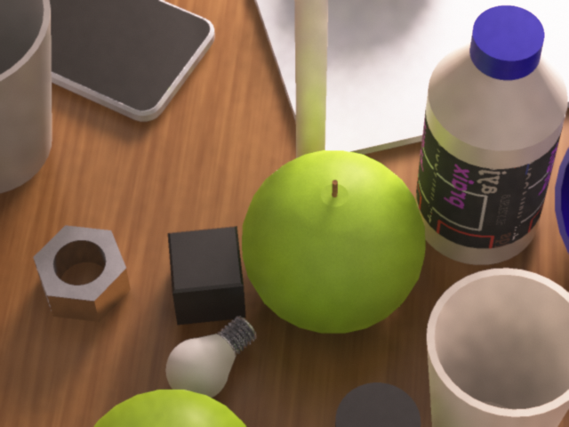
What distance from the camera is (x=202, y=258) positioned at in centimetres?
67.6

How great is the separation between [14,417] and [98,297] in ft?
0.216

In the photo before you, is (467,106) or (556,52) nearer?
(467,106)

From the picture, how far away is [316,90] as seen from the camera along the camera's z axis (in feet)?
2.228

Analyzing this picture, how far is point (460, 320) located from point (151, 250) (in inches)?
6.97

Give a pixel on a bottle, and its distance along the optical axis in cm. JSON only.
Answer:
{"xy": [490, 139], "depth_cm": 62.9}

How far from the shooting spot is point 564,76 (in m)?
0.765

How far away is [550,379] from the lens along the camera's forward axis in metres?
0.621

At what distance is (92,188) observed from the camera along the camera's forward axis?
0.737 meters

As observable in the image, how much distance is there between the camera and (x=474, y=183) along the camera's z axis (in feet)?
2.147

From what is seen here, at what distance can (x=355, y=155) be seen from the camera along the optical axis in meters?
0.665

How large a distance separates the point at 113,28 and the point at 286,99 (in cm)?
10.1

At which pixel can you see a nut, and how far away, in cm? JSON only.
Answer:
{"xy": [72, 253], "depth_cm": 70.5}

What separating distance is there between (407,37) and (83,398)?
259 mm

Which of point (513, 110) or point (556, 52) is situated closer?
point (513, 110)

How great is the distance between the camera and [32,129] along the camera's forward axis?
70.5cm

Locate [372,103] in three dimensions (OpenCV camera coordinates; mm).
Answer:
(45, -56, 757)

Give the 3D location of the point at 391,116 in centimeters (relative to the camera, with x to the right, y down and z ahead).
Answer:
(5.4, -4.9, 75.2)

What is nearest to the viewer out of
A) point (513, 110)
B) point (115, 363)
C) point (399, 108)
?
point (513, 110)
